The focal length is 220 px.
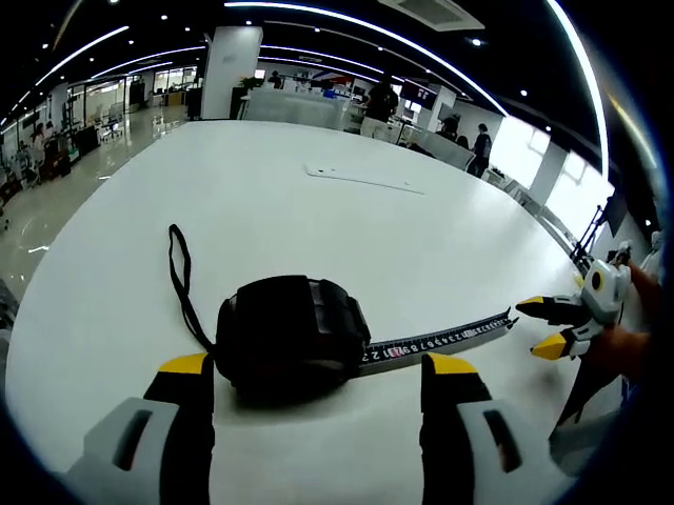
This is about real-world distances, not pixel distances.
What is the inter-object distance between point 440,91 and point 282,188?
7.32 m

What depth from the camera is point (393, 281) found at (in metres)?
0.24

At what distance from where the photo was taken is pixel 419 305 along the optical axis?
0.734 feet

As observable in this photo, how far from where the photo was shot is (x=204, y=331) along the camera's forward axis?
14.9 cm

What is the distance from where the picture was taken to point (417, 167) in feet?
2.39

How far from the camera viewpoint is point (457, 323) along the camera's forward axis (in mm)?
215

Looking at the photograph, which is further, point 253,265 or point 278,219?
point 278,219

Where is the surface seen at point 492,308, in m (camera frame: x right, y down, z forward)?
(0.235, 0.074, 0.248)

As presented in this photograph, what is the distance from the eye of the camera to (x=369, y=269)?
0.813 feet

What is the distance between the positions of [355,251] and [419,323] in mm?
113

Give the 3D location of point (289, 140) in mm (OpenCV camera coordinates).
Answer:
(-118, -353, 599)

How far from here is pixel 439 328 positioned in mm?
205

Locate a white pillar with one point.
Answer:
[233,67]

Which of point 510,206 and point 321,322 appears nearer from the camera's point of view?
point 321,322

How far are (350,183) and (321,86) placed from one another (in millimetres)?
6084

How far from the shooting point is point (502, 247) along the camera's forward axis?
42.3 cm

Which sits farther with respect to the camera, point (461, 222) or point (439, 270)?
point (461, 222)

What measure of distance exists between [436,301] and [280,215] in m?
0.22
